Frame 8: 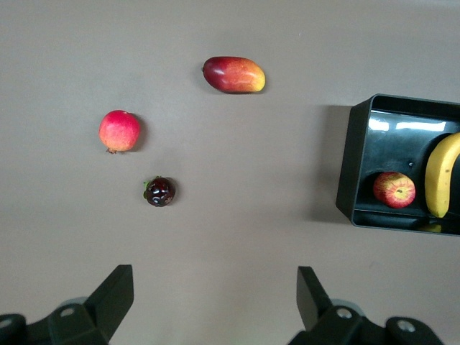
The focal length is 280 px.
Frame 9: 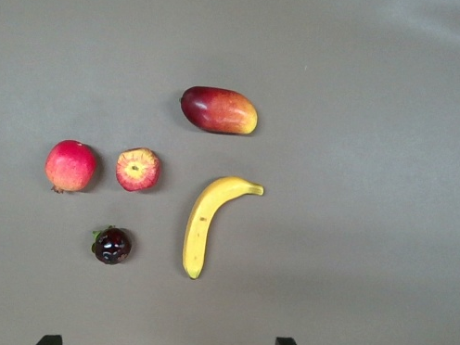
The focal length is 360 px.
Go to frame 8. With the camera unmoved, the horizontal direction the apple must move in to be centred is left.
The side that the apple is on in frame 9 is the left.
